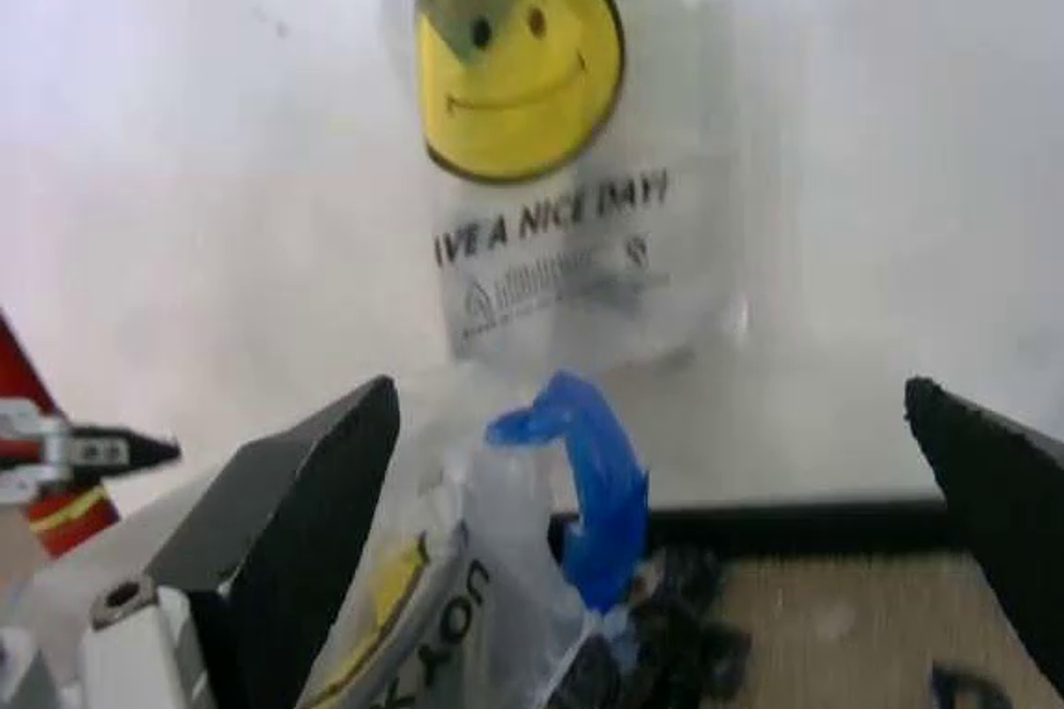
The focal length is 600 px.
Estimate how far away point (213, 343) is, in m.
0.668
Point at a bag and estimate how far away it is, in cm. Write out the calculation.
Location: (569, 65)
Endpoints: (429, 156), (732, 144)
Apparent size = sqrt((732 - 429)^2 + (156 - 144)^2) = 303 px
Physical size ≈ 21.5 cm
Depth = focal length * physical size / apparent size = 600 * 21.5 / 303 = 42.6 cm
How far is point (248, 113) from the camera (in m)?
0.546
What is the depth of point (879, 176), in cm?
43.4
